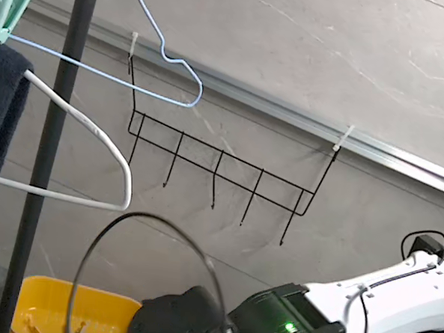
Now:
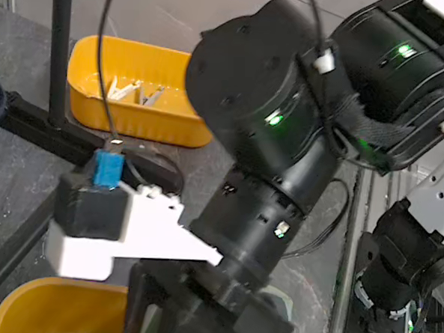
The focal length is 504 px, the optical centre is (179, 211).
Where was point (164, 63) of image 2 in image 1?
[92, 302]
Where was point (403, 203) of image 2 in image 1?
out of view
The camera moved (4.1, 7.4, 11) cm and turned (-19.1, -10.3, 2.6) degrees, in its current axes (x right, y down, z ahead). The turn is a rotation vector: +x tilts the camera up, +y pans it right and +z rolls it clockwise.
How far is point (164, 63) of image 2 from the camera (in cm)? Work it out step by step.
In image 1: (92, 302)
Lens distortion: small, but non-square pixels can throw off triangulation
Depth by eye ≈ 84.2 cm
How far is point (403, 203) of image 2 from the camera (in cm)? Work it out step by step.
In image 1: out of view, so can't triangulate
Depth by eye ≈ 56.3 cm
